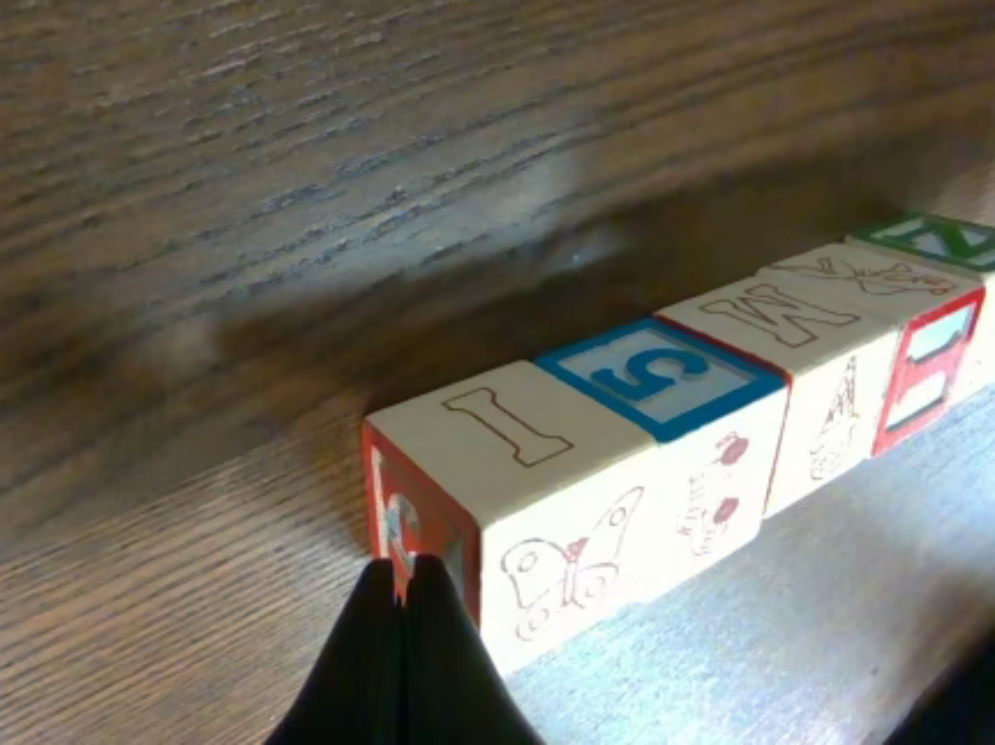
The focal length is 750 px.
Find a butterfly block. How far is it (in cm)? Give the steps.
Pixel: (781, 321)
Opposite edges: (755, 278), (853, 464)
Apparent size = √((853 - 755)² + (464 - 278)²) = 210 px
True size ≈ 3.9 cm
Depth = focal length × true size / apparent size = 750 × 3.9 / 210 = 13.9 cm
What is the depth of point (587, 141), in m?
0.116
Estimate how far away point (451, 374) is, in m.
0.118
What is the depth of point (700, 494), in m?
0.113
